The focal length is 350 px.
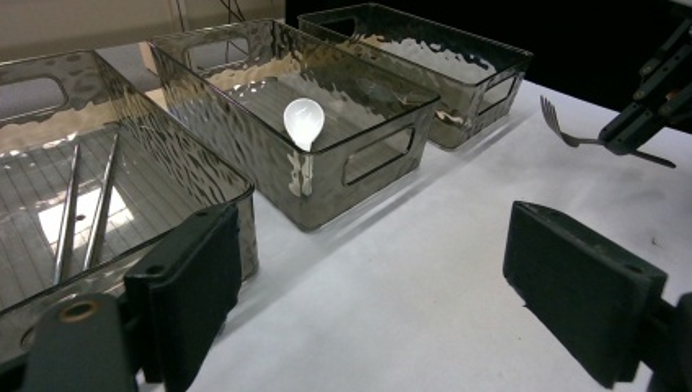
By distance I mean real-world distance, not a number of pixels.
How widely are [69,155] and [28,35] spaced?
1.120 meters

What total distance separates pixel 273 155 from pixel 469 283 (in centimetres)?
16.9

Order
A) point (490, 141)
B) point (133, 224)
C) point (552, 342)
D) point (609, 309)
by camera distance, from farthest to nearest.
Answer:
point (490, 141)
point (133, 224)
point (552, 342)
point (609, 309)

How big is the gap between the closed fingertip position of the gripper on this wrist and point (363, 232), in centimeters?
17.2

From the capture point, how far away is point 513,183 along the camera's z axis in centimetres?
34.9

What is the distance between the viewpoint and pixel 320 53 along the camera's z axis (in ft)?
1.303

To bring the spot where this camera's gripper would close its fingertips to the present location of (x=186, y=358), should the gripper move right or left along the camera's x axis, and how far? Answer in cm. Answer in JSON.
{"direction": "left", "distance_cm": 4.1}

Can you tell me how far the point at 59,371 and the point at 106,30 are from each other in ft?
4.861

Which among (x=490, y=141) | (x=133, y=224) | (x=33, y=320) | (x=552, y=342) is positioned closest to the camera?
(x=33, y=320)

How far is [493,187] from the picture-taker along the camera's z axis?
0.342 meters

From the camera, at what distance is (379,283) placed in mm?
248

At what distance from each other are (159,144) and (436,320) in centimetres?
25.8

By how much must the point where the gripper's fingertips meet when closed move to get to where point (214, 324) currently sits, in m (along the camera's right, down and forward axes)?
(-0.041, 0.023, -0.031)

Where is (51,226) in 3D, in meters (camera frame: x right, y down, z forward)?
(-0.217, 0.023, 0.260)

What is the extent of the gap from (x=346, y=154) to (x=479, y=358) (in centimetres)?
15.5

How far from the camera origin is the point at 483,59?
1.510ft

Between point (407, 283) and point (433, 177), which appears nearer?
point (407, 283)

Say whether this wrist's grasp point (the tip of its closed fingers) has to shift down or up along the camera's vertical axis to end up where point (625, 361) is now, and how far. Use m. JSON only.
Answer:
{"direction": "down", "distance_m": 0.023}

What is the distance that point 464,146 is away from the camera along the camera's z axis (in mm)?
394

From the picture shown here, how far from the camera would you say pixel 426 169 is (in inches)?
13.98

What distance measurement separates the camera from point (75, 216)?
268mm

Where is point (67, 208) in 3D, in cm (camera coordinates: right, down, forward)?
(-21.5, 1.0, 27.2)

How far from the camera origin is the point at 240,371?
0.642 ft

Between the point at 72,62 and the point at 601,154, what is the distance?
55.5 cm

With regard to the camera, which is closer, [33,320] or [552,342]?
[33,320]

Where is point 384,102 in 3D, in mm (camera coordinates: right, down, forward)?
(40, -94, 357)

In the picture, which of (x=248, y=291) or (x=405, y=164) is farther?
(x=405, y=164)
